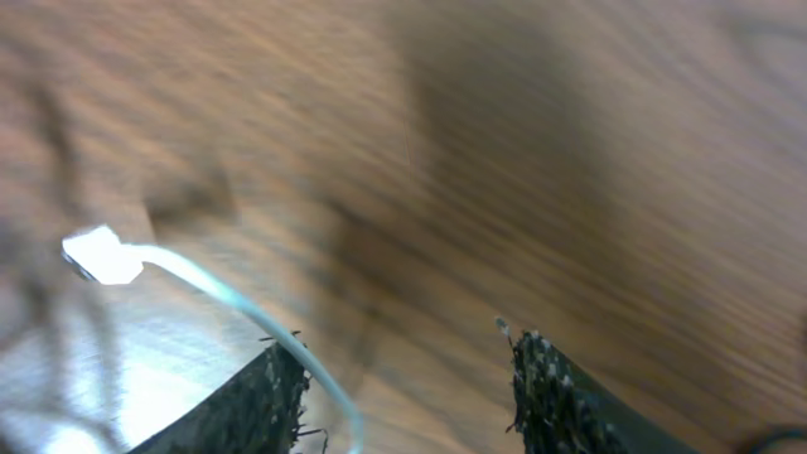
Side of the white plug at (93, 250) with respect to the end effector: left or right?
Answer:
Left
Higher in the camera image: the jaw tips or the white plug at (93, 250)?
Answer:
The white plug at (93, 250)
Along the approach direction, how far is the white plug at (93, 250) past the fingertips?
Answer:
0.046 m
